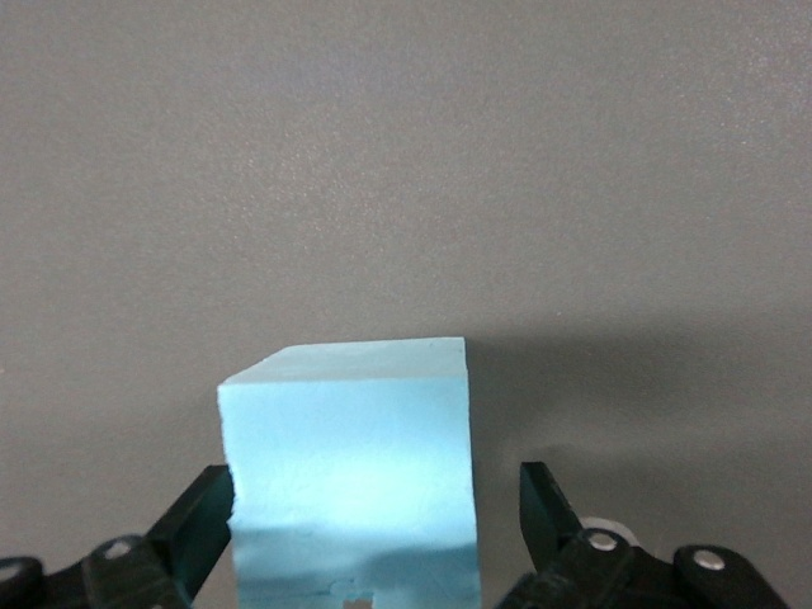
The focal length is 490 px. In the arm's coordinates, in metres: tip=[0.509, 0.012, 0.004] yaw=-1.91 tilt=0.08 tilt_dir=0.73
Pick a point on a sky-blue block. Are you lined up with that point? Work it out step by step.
Sky-blue block: pixel (348, 437)
Going straight down, the gripper lands at: (379, 495)
Gap right in the image: about 0.000 m
Gap up in the image: about 0.034 m
Image right, in the arm's axes = (cos(yaw), sin(yaw)) = (cos(-1.91), sin(-1.91)) = (-0.333, -0.943)
Image up, in the arm's axes = (-sin(yaw), cos(yaw)) = (0.943, -0.333)
Move = gap right * image right + gap up * image up = 0.000 * (-0.333, -0.943) + 0.034 * (0.943, -0.333) = (0.032, -0.011) m
Goal = tip + move = (0.509, 0.012) + (0.032, -0.011) = (0.541, 0.001) m
Length of the move = sqrt(0.032^2 + (-0.011)^2) = 0.034 m
Lined up (within 0.02 m)? 0.034 >= 0.02, so no
